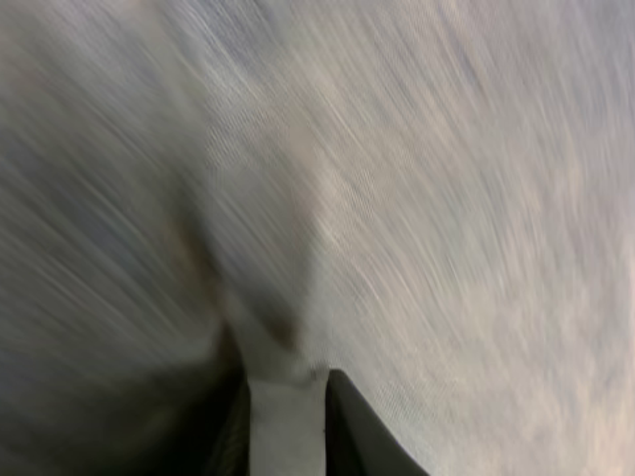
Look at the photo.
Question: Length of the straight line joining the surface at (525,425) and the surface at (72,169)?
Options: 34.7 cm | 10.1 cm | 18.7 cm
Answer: 18.7 cm

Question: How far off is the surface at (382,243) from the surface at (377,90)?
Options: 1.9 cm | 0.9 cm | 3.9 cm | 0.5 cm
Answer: 3.9 cm

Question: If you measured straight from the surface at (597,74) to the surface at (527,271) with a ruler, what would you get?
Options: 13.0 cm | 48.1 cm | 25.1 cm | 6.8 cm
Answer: 6.8 cm

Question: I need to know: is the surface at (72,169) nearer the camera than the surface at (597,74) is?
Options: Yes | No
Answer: Yes

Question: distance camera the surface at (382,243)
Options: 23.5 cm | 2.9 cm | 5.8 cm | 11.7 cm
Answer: 11.7 cm

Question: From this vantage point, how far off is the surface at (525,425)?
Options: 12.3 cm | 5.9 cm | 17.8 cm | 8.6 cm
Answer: 17.8 cm

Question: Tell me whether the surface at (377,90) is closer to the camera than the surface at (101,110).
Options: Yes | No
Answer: No

